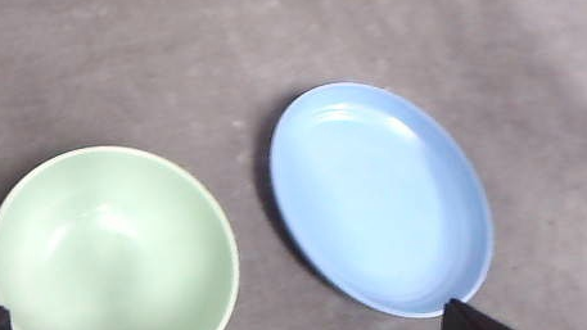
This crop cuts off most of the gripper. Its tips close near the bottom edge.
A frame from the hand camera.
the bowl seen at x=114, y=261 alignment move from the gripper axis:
7 cm to the left, 11 cm down
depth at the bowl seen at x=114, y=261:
37 cm
